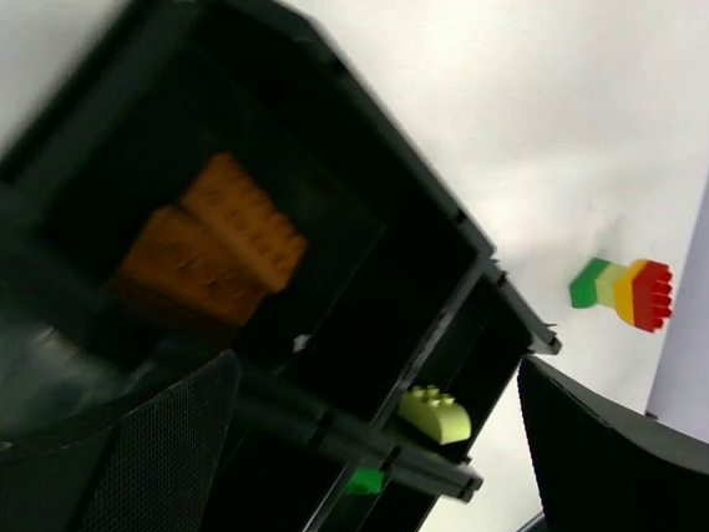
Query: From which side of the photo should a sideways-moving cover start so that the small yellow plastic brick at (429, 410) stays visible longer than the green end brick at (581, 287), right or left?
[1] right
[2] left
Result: 1
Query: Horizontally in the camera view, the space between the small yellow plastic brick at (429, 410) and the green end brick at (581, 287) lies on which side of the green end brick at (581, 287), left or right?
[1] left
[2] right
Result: 1
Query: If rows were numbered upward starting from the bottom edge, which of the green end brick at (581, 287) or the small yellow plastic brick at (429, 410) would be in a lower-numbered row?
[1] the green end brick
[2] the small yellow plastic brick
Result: 2
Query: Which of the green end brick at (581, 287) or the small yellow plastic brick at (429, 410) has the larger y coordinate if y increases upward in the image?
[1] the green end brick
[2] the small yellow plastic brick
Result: 1
